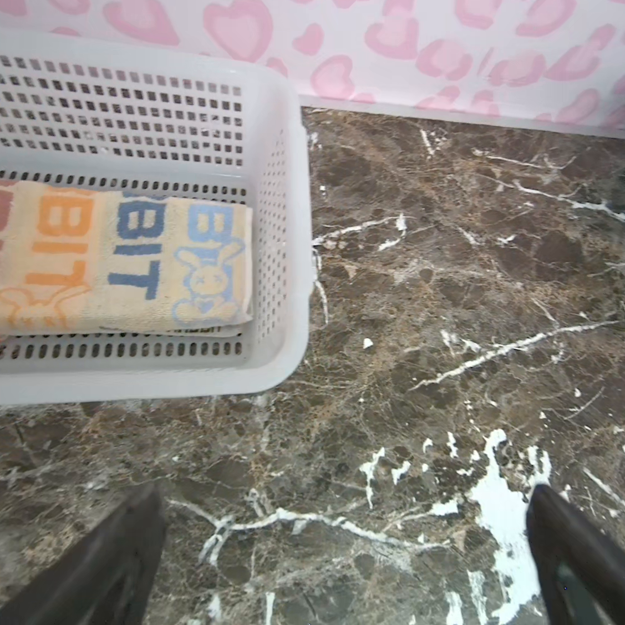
Do I correct left or right to get aligned with the cloth at pixel 25,257?
Answer:
left
Along the approach axis, how far is the cloth at pixel 25,257 ahead of the jaws?
Answer:
226 millimetres
